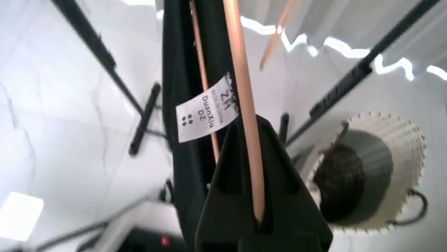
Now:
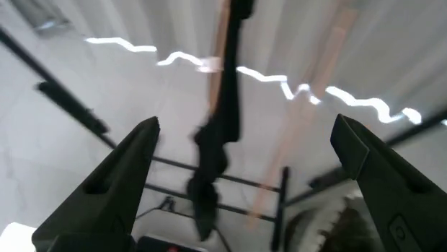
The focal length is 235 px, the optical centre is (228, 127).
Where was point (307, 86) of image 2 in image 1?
[305, 37]
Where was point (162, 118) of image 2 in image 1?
hidden
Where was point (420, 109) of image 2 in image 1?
[414, 57]
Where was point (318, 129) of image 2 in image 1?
[316, 79]
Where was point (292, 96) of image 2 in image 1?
[290, 49]
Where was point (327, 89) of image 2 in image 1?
[326, 40]
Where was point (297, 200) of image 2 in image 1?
[297, 135]
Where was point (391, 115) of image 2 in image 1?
[385, 65]
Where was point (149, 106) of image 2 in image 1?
[150, 58]
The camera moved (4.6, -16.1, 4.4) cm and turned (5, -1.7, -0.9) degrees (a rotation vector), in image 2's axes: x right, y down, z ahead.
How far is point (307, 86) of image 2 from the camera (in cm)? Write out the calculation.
Match in image 1: (305, 37)
Lens distortion: small
Corrected for the turn = (305, 37) rotated by (-5, 1.7, 0.9) degrees = (312, 60)
Disparity in y = 60 - 86 = -26 px
Pixels from centre = 60 - 127 = -67 px
Depth = (focal length * move down - pixels from centre * move ahead) / disparity = (235 * (-16.1) - (-67) * 4.4) / (-26) = (-3783.5 - (-294.8)) / (-26) = -3488.7 / (-26) = 134.2 cm
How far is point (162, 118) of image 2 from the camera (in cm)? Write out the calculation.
Match in image 1: hidden, so can't triangulate
Depth by eye: about 129.6 cm
